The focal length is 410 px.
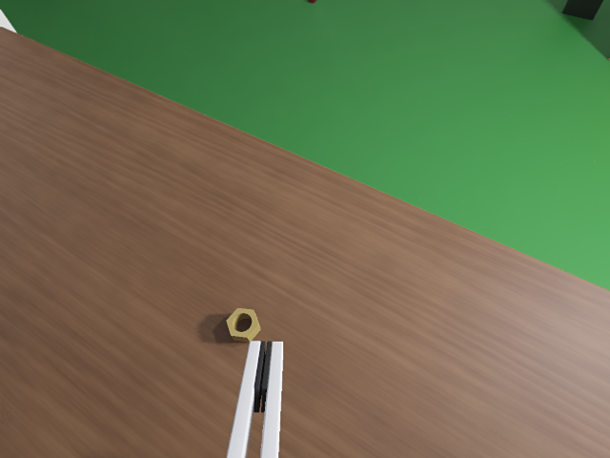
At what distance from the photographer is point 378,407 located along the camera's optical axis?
24.5cm

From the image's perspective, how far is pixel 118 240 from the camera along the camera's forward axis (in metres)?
0.324

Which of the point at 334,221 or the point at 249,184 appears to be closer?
the point at 334,221

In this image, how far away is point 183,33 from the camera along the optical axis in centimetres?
171.7

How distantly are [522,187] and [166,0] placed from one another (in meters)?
1.732

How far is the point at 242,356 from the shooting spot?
26.7cm

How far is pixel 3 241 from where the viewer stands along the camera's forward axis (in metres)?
0.332

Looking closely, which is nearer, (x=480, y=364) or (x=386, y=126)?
(x=480, y=364)

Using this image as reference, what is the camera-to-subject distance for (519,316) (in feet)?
0.883

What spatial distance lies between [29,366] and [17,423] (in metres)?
0.035

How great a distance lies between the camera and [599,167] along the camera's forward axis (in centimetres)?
118.5

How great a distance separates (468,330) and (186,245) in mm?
214

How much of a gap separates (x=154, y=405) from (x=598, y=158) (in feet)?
4.557

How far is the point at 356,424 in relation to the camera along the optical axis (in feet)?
0.790

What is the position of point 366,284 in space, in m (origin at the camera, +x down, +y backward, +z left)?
(0.040, -0.289, -0.044)

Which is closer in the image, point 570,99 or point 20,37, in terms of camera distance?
point 20,37

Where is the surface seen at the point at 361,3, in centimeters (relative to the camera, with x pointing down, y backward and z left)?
(-97.3, -174.9, -24.5)

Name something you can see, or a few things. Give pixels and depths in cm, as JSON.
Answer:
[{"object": "nut", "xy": [238, 317], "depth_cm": 27.6}]
